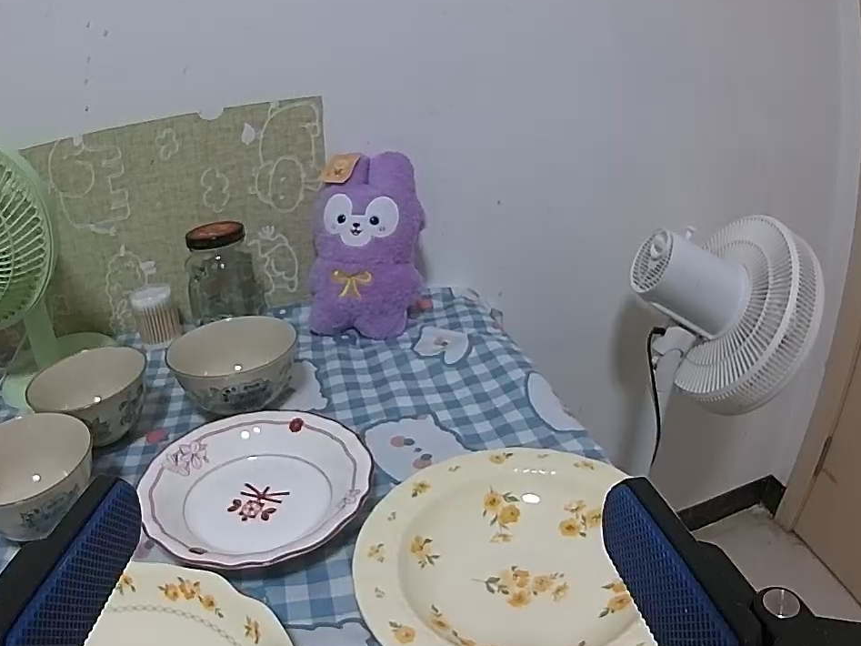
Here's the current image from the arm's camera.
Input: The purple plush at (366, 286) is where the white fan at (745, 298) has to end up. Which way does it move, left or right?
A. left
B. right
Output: A.
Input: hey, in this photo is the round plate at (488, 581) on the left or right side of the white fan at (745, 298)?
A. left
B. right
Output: A.
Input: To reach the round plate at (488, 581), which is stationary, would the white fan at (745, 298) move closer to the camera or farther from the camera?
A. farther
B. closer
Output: B.
